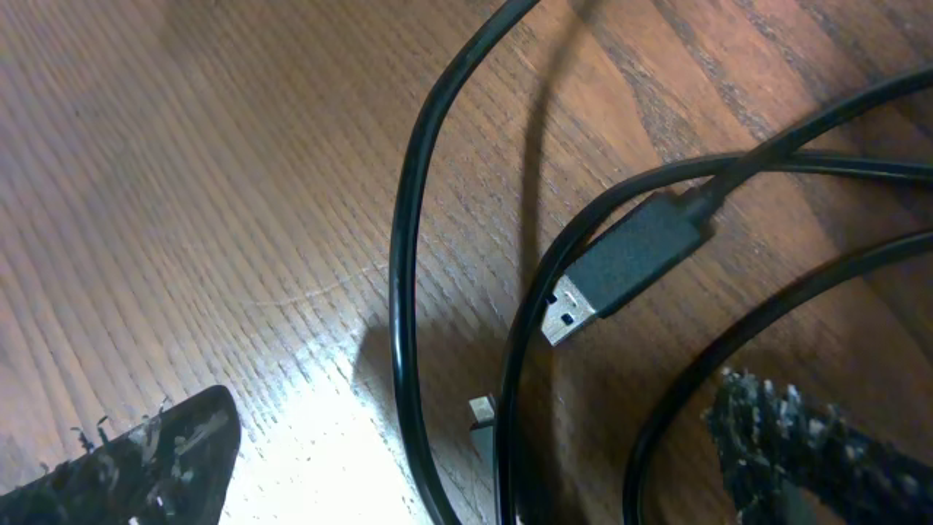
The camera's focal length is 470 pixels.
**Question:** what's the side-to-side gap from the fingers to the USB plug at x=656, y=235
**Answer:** From here, 4.2 centimeters right.

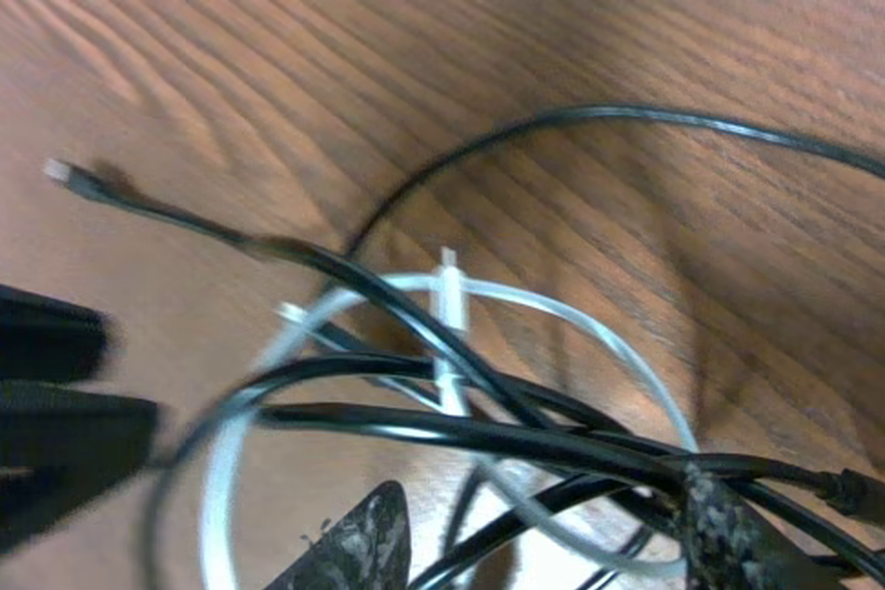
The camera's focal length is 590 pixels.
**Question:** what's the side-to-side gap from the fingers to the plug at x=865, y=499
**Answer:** From here, 8.9 centimeters right.

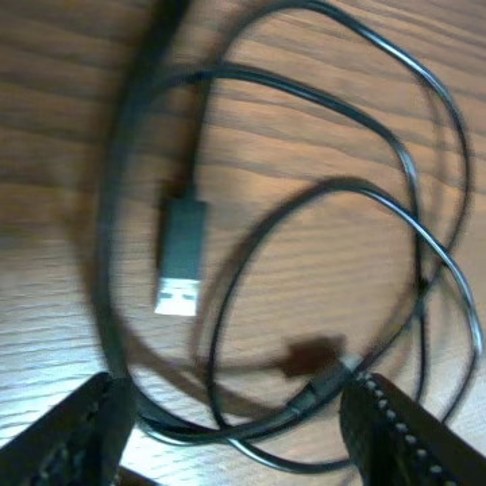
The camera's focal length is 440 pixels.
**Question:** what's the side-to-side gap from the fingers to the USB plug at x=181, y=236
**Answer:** From here, 2.0 centimeters left.

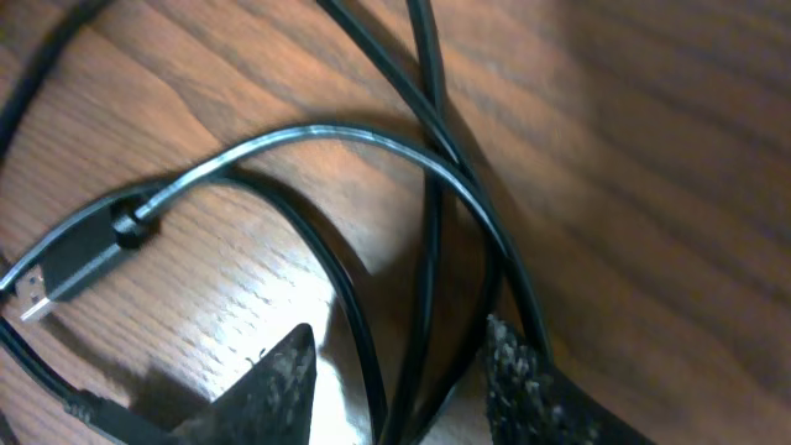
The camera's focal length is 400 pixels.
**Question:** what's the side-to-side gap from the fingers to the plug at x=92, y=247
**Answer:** From here, 8.2 centimeters left.

